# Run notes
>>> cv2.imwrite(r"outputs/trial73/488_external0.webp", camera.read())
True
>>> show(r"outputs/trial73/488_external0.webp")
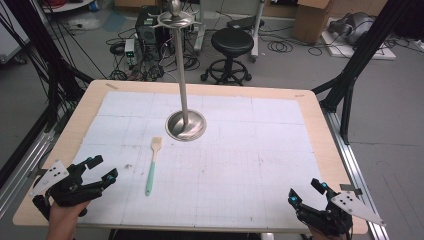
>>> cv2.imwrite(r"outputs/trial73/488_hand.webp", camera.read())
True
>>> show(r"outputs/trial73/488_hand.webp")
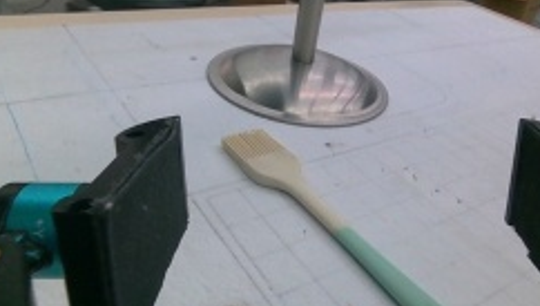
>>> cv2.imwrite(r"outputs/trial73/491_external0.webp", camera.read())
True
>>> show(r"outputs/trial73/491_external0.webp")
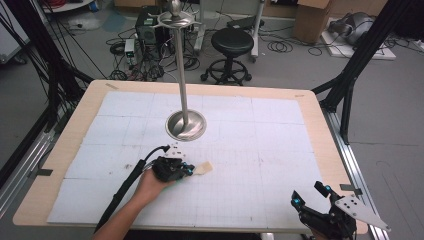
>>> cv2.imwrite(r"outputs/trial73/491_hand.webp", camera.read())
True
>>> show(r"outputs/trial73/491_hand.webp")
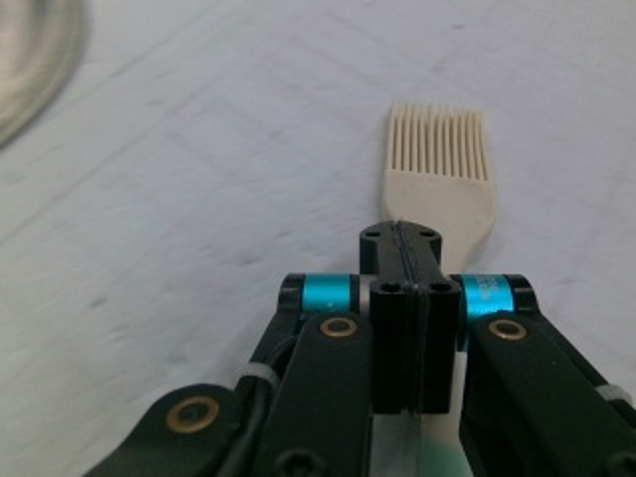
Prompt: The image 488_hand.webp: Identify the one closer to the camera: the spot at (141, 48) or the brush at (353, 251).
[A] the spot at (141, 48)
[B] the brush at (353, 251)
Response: B

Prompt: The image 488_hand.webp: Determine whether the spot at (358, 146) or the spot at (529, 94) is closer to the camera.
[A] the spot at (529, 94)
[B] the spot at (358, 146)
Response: B

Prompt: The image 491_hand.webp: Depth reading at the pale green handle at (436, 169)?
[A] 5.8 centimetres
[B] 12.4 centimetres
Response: B

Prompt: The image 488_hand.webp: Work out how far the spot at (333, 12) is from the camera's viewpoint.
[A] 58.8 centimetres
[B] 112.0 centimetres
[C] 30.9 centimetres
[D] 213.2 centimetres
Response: A

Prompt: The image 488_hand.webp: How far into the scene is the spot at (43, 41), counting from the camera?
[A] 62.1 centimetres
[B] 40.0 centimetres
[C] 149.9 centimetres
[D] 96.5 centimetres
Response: B

